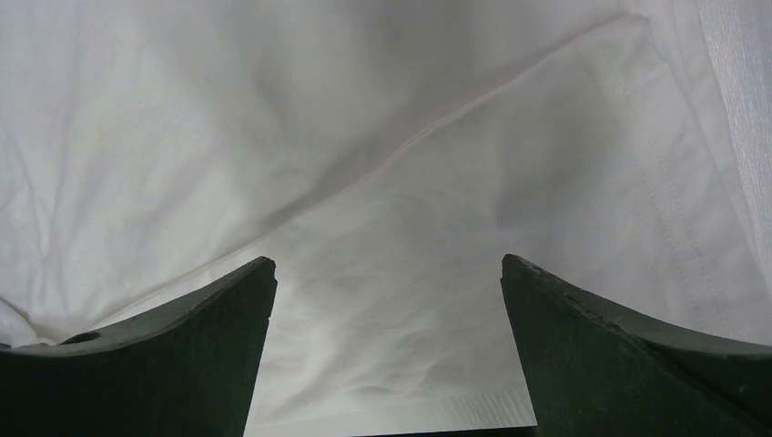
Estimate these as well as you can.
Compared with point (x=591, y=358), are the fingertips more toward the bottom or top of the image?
top
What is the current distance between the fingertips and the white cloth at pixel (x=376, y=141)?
0.053 metres
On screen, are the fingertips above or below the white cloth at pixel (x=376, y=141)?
below
